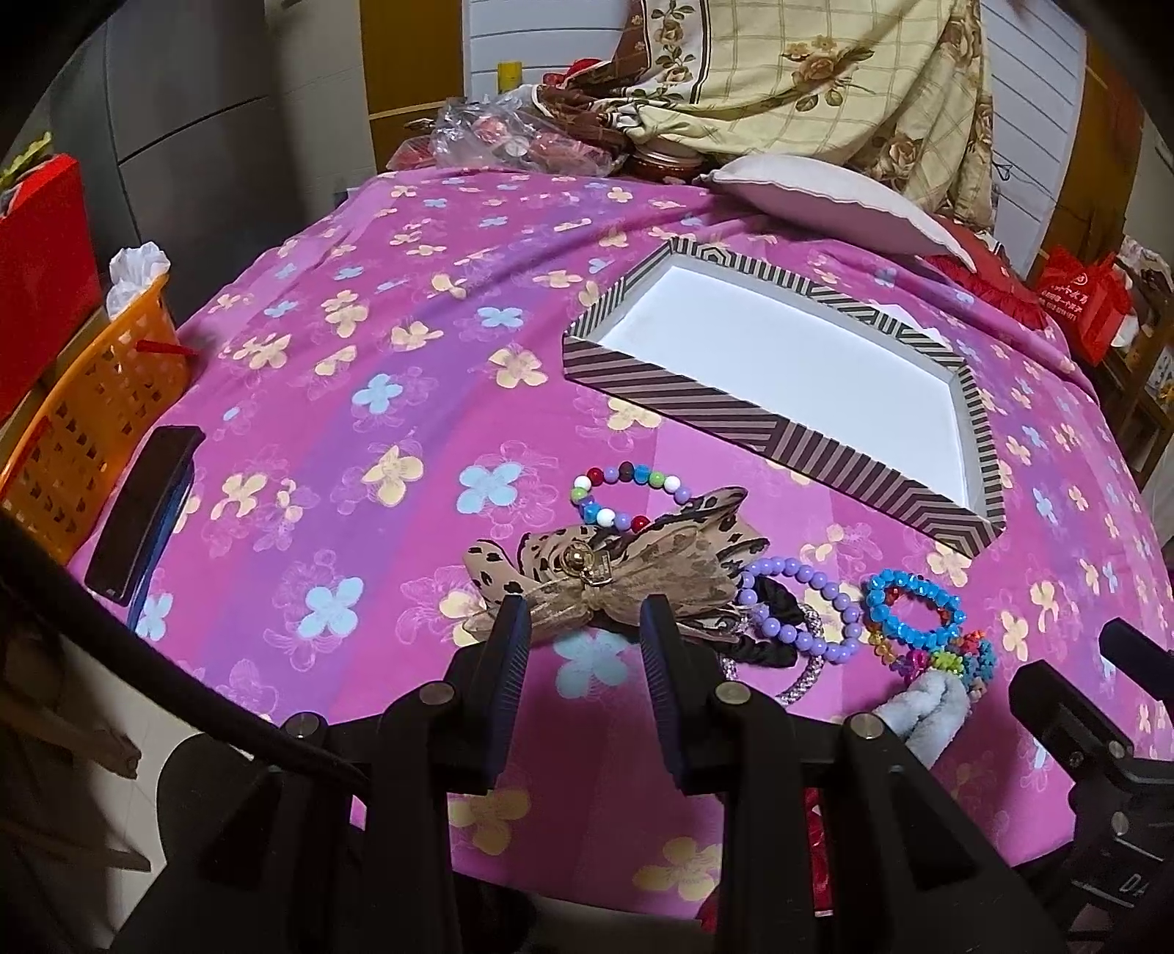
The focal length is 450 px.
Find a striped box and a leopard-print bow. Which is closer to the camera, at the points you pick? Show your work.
Striped box: pixel (706, 409), depth ~ 26.9 cm
Leopard-print bow: pixel (572, 574), depth ~ 17.9 cm
Compare the depths: 17.9 < 26.9
Closer: leopard-print bow
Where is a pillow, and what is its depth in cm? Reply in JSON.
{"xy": [829, 200], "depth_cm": 44.0}
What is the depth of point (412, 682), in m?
0.187
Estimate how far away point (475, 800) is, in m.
0.157
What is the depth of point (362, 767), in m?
0.061
